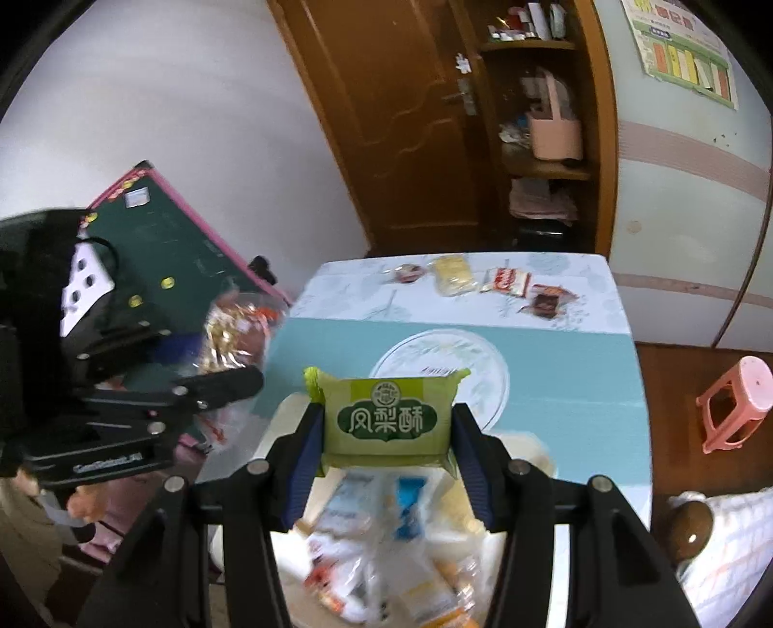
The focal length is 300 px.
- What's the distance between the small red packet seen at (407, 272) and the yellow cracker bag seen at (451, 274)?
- about 3.5 in
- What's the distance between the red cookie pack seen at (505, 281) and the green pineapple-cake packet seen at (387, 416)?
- about 17.0 in
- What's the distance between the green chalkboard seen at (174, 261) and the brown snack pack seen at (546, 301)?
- about 33.6 in
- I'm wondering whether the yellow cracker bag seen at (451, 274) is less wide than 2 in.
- no
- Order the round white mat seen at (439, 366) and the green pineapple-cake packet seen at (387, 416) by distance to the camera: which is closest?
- the green pineapple-cake packet
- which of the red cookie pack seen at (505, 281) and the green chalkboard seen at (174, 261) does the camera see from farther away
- the green chalkboard
